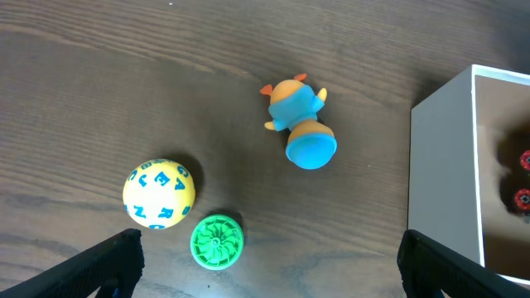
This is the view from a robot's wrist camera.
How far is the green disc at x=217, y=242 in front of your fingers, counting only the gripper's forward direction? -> Something like 4.8 inches.
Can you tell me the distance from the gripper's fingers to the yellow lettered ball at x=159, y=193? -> Looks like 6.6 inches.
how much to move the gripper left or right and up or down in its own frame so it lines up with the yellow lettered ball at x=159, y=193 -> The gripper should go 3.7 inches left and 2.6 inches down.
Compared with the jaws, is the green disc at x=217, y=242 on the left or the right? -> That's left.
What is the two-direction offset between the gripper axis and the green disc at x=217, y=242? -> The sideways and vertical offset from the gripper's axis to the green disc at x=217, y=242 is 1.9 inches left and 4.8 inches down.
